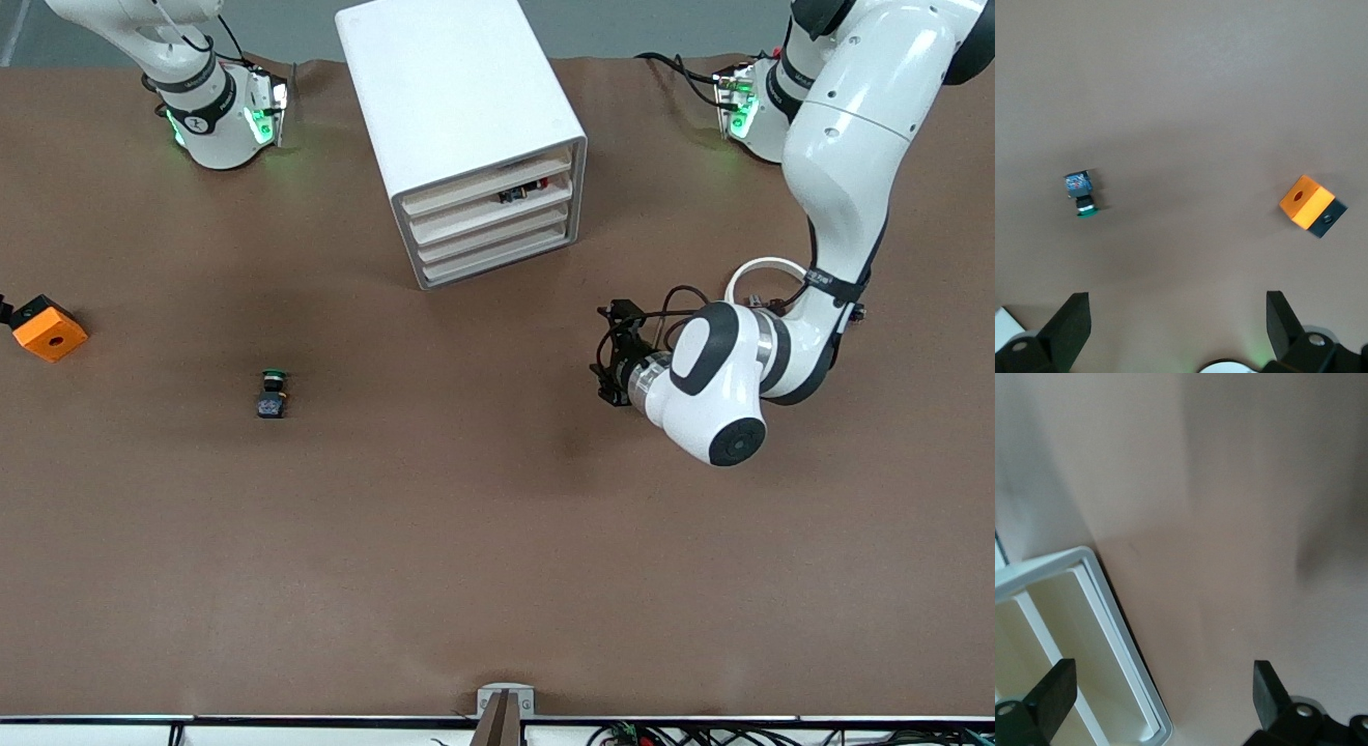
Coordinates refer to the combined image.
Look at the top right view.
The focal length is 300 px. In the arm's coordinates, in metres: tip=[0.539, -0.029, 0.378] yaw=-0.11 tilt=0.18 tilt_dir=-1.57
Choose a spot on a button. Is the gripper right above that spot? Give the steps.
Button: at (1081, 194)
Where the gripper would land: (1185, 158)
Gap right in the image ~ -0.178 m
Gap up in the image ~ -0.056 m
Image right, in the arm's axes = (cos(yaw), sin(yaw)) = (cos(-0.11), sin(-0.11)) = (0.994, -0.110)
Image up, in the arm's axes = (-sin(yaw), cos(yaw)) = (0.110, 0.994)
Move = gap right * image right + gap up * image up = -0.178 * (0.994, -0.110) + (-0.056) * (0.110, 0.994) = (-0.183, -0.036) m
Target = tip + move = (0.539, -0.029) + (-0.183, -0.036) = (0.356, -0.065) m
Length of the move = sqrt((-0.183)**2 + (-0.036)**2) = 0.187 m
Lined up (within 0.02 m)? 0.187 >= 0.02, so no
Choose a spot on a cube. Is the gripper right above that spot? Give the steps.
Cube: at (1311, 205)
Where the gripper would land: (1185, 158)
Gap right in the image ~ 0.205 m
Gap up in the image ~ -0.068 m
Image right, in the arm's axes = (cos(yaw), sin(yaw)) = (cos(-0.11), sin(-0.11)) = (0.994, -0.110)
Image up, in the arm's axes = (-sin(yaw), cos(yaw)) = (0.110, 0.994)
Move = gap right * image right + gap up * image up = 0.205 * (0.994, -0.110) + (-0.068) * (0.110, 0.994) = (0.196, -0.090) m
Target = tip + move = (0.539, -0.029) + (0.196, -0.090) = (0.735, -0.119) m
Length of the move = sqrt(0.196**2 + (-0.090)**2) = 0.216 m
Lined up (within 0.02 m)? 0.216 >= 0.02, so no
